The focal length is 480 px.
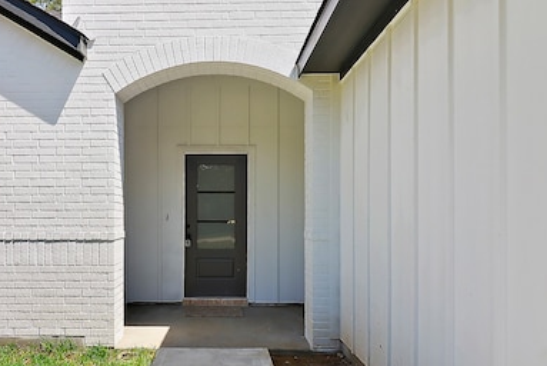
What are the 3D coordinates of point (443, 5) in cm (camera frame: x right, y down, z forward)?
(106, -112, 336)

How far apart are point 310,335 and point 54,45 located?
4.42 metres

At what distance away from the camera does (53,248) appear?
516cm

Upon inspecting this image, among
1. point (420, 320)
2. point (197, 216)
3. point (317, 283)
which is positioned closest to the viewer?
point (420, 320)

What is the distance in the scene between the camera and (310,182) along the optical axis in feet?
19.0

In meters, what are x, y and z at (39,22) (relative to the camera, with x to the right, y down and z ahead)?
(-2.55, -1.75, 5.05)

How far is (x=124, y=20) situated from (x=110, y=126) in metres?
1.23

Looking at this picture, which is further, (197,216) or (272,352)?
(197,216)

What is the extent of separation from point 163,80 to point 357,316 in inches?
138

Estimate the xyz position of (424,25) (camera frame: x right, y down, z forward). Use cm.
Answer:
(102, -109, 363)

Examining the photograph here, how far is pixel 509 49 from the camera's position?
2628 millimetres

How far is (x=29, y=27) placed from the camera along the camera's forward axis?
5.12 m

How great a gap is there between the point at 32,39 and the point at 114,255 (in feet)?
8.57

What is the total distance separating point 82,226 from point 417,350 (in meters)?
3.67

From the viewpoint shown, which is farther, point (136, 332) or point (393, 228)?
point (136, 332)

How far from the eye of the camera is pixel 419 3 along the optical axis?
3.75 m

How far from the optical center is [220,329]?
238 inches

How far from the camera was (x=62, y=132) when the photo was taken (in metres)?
5.25

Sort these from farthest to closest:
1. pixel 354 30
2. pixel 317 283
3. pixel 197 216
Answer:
pixel 197 216 → pixel 317 283 → pixel 354 30

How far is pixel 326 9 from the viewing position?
14.3 ft

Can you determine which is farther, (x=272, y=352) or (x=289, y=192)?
(x=289, y=192)

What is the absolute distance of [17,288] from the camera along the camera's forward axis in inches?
200

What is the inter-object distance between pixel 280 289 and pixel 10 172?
14.1ft
